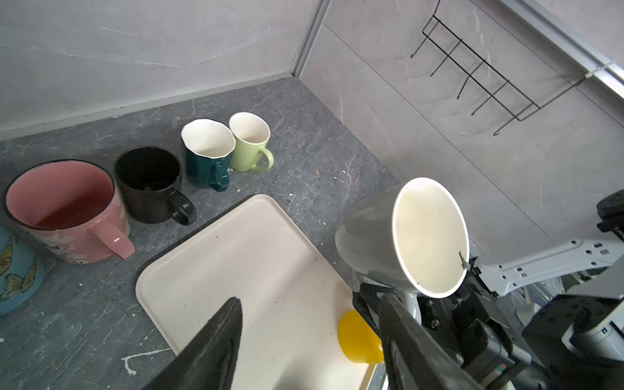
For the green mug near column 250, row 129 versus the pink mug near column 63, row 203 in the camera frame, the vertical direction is up.
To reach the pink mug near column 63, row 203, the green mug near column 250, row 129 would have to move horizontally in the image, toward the left.
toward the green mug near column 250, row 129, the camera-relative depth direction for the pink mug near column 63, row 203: farther
